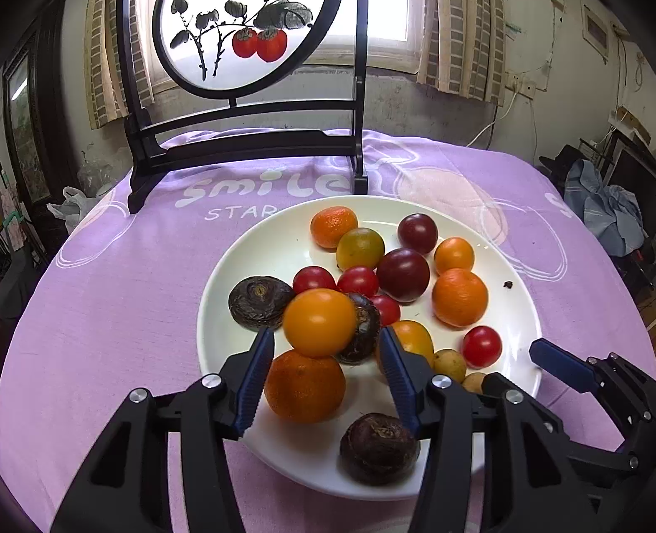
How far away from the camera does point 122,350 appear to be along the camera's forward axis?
0.158 meters

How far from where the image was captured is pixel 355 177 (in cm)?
30.7

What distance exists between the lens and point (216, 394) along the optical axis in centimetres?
7.0

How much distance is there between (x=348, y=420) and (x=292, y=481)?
54 mm

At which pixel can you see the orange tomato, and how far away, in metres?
(318,322), 0.119 metres

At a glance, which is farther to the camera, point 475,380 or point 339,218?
point 339,218

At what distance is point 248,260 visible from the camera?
0.204 meters

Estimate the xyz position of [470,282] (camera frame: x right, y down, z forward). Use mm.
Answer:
(102, 11, 163)

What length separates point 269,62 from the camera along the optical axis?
0.751 ft

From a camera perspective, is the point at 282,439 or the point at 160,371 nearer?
the point at 282,439

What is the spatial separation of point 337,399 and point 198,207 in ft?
0.900

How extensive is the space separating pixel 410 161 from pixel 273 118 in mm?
703

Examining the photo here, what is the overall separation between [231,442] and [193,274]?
0.505ft

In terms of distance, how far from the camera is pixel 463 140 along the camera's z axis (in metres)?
0.869

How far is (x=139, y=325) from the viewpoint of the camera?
177 mm

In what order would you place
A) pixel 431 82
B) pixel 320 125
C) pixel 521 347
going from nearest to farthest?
pixel 521 347
pixel 431 82
pixel 320 125

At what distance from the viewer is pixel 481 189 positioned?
32.0cm

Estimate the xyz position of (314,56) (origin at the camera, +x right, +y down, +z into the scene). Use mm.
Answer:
(-45, -743, 682)
